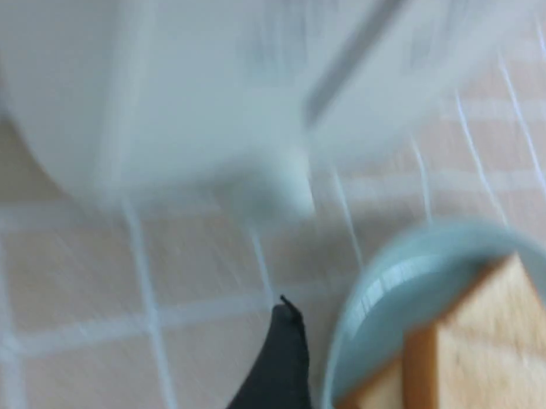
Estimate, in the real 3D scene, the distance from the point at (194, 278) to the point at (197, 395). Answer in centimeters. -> Estimated: 4 centimeters.
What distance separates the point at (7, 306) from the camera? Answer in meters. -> Depth: 0.17 meters.
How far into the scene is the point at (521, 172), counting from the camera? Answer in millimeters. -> The depth is 335 millimeters.
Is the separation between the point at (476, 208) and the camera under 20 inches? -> Yes
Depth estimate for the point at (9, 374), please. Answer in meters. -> About 0.17 meters.
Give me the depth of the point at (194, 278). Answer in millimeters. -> 207 millimeters from the camera.
